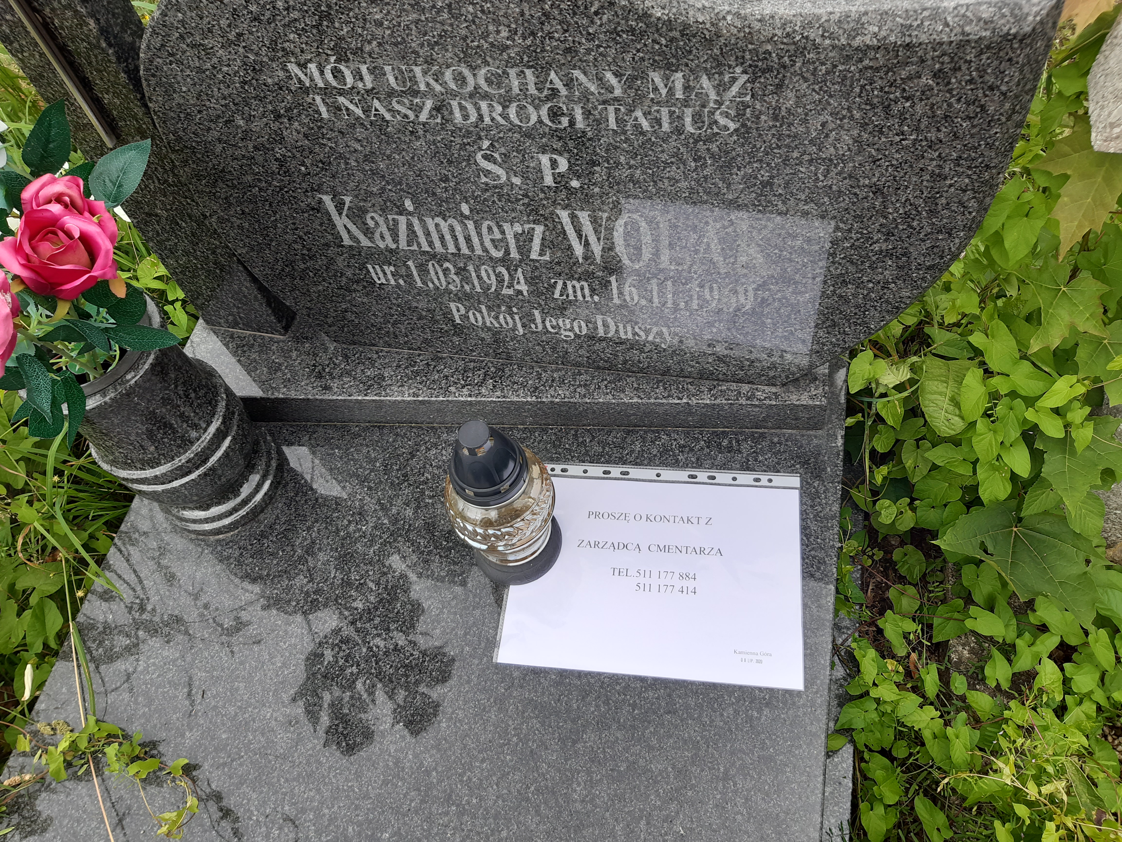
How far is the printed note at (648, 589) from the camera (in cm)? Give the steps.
Endpoints: (507, 593), (800, 591)
Real span: about 30.6 cm
Span in pixels = sqrt((800 - 507)^2 + (593 - 591)^2) = 293 px
Focal length: about 840 px
Distance = focal length * real span / span in pixels = 840 * 30.6 / 293 = 87.7 cm
